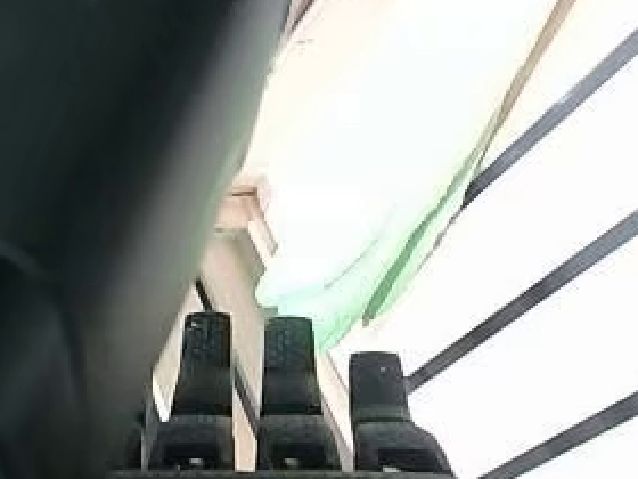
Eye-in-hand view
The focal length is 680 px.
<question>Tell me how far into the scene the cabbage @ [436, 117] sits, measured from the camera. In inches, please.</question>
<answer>15.0 in</answer>
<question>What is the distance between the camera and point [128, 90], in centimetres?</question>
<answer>6.2 cm</answer>
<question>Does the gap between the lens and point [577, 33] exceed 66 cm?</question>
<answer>nope</answer>
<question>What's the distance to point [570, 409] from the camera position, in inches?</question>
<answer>15.0 in</answer>
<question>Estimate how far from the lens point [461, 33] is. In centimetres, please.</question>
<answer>36.8 cm</answer>
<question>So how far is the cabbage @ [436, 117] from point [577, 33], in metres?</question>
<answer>0.085 m</answer>
